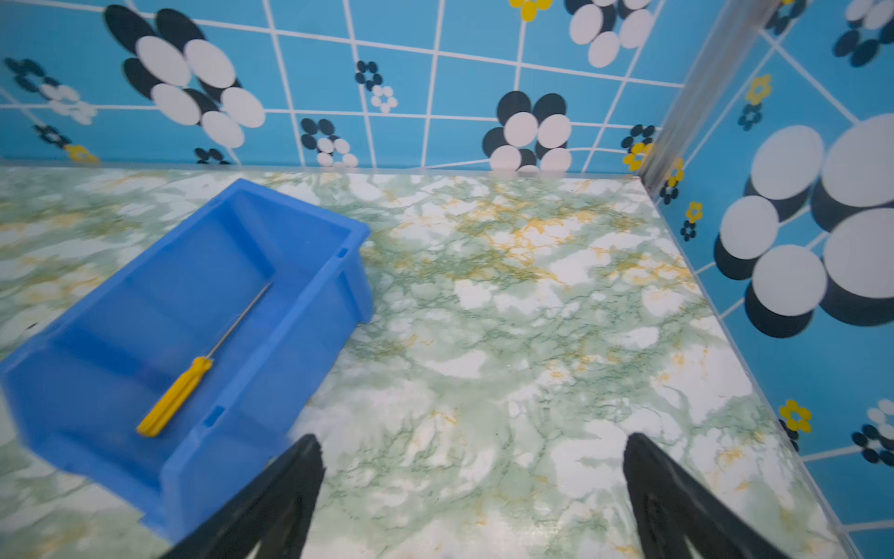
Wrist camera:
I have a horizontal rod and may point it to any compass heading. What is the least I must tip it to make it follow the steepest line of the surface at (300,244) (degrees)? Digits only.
86
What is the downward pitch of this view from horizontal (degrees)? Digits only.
54
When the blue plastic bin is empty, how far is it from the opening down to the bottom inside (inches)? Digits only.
4.3
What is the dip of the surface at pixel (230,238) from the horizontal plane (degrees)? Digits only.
86
